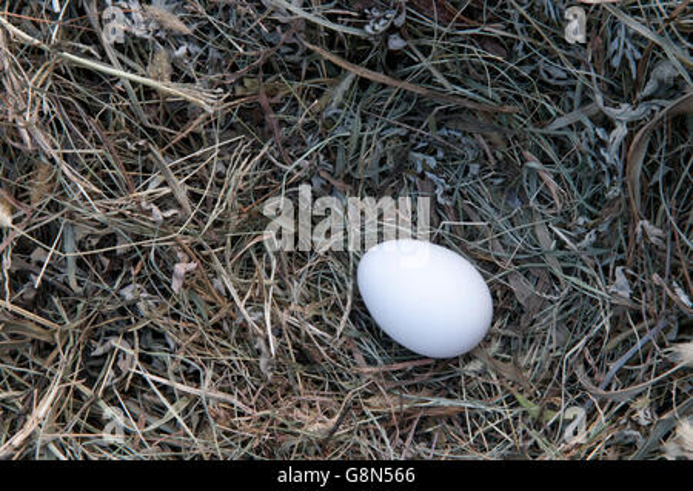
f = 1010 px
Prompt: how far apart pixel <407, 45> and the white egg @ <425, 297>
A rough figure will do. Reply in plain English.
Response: roughly 0.11 meters

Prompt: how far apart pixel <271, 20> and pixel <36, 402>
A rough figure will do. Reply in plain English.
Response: roughly 0.18 meters

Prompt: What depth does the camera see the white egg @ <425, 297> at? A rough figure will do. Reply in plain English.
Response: Looks like 0.39 meters.

